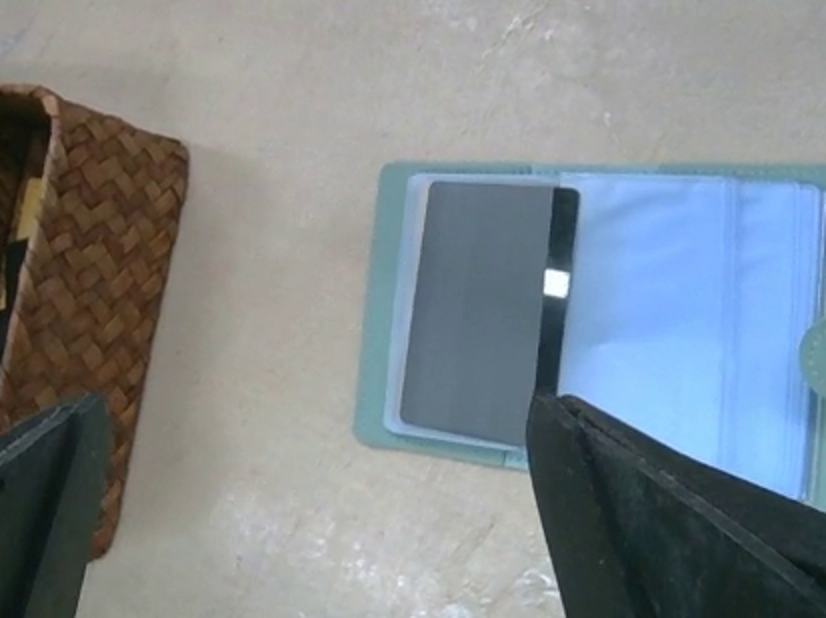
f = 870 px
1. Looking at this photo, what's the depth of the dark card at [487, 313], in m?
~0.307 meters
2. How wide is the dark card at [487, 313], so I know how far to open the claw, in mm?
~47 millimeters
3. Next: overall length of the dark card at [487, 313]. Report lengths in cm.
~9.0 centimeters
